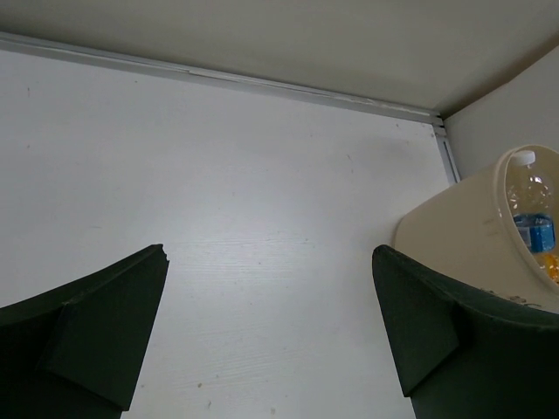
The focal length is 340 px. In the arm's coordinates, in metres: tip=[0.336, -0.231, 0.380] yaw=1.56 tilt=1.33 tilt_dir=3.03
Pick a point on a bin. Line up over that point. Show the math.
Bin: at (463, 235)
Going straight down, the gripper lands at: (175, 330)
Error right in the image ≈ 0.359 m
Error up in the image ≈ 0.123 m
Image right, in the arm's axes = (cos(yaw), sin(yaw)) = (cos(1.56), sin(1.56)) = (0.011, 1.000)
Image up, in the arm's axes = (-sin(yaw), cos(yaw)) = (-1.000, 0.011)
Move = error right × image right + error up × image up = 0.359 × (0.011, 1.000) + 0.123 × (-1.000, 0.011) = (-0.119, 0.360) m
Target = tip + move = (0.336, -0.231) + (-0.119, 0.360) = (0.217, 0.129) m
Length of the move = √((-0.119)² + 0.360²) = 0.379 m
Lined up before the move (within 0.02 m)? 0.379 ≥ 0.02, so no
